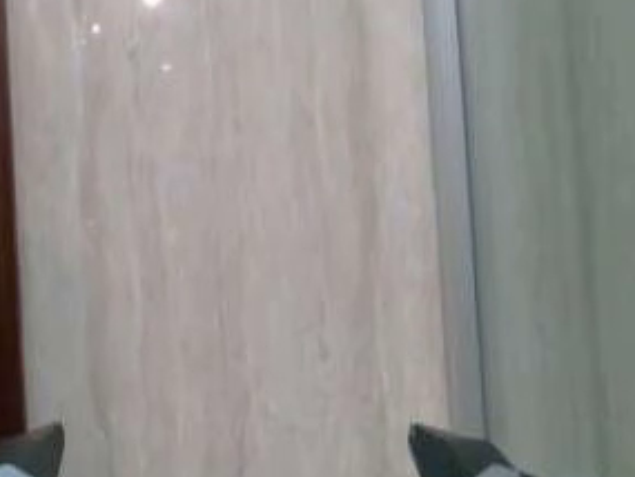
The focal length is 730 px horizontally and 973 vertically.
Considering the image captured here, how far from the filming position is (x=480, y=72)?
2.764 ft

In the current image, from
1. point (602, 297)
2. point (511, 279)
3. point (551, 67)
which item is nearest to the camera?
point (602, 297)

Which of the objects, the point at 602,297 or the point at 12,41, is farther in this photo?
the point at 12,41

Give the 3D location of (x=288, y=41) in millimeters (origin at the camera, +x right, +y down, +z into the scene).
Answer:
(-37, -178, 873)

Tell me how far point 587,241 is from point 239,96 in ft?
1.32

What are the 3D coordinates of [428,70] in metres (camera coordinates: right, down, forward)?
(0.129, -0.151, 0.891)

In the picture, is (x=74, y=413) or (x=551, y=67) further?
(x=74, y=413)

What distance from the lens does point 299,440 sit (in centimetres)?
86.7

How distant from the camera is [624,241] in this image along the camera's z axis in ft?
1.93

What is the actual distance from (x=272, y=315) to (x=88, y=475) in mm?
260

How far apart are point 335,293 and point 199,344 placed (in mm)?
168

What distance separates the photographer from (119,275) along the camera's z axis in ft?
2.74

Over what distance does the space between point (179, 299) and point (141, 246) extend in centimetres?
6.6

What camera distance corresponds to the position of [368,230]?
884 mm

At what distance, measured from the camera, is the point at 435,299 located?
89.5cm

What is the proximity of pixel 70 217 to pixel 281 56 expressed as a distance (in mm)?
292

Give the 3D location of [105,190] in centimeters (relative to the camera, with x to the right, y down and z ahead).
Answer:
(-25.2, -4.3, 83.5)

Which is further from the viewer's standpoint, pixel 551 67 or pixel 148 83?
pixel 148 83

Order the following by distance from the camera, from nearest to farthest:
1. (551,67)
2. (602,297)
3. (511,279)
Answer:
(602,297)
(551,67)
(511,279)

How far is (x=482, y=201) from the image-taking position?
84.6cm

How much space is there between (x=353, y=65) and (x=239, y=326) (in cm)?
27.1

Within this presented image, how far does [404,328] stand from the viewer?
889mm

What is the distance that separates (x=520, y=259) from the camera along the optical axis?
31.04 inches
